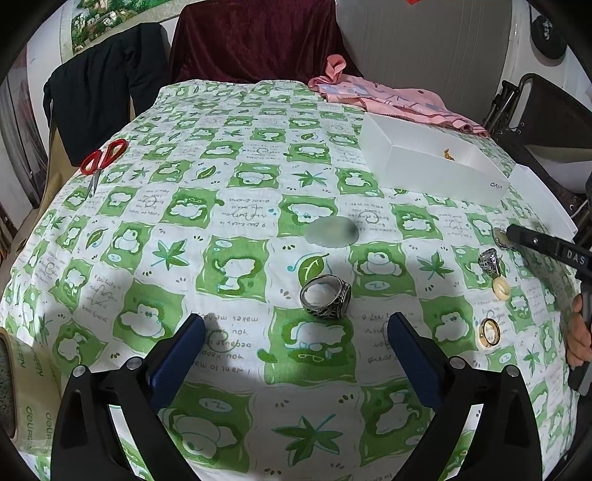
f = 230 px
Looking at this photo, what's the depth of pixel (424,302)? 127 mm
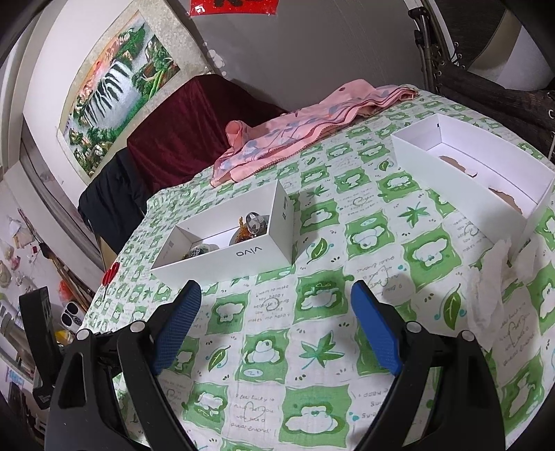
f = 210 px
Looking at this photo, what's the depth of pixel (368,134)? 315 mm
